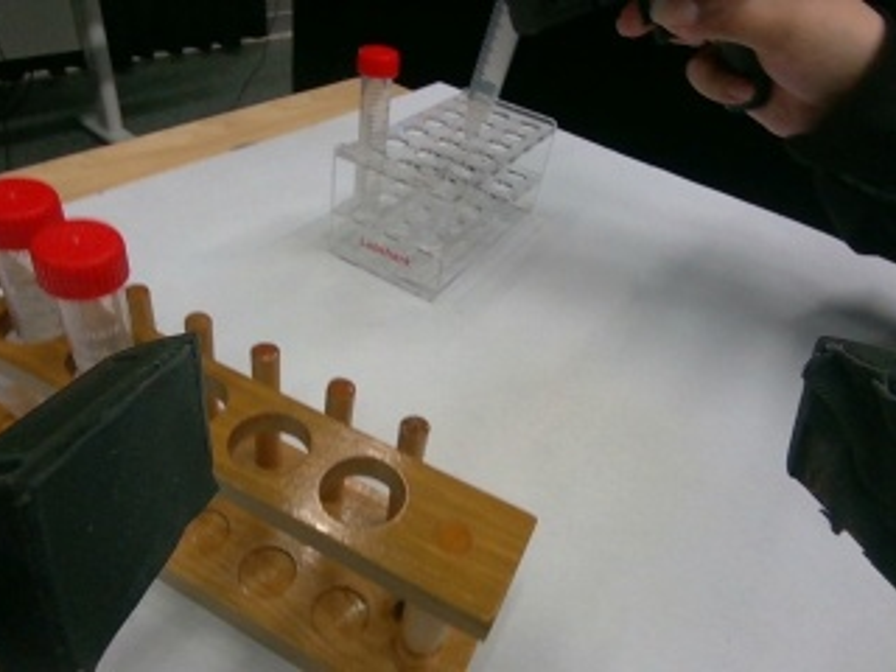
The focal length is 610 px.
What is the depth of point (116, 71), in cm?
210.6
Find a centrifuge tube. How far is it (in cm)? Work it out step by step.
Position in the image: (77, 247)
Edge pixels: (59, 301), (126, 273)
Apparent size = √((126 − 59)² + (301 − 273)²) = 73 px
True size ≈ 1.7 cm
Depth = focal length × true size ÷ apparent size = 610 × 1.7 ÷ 73 = 14.2 cm
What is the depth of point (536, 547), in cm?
25.5
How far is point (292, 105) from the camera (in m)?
0.619
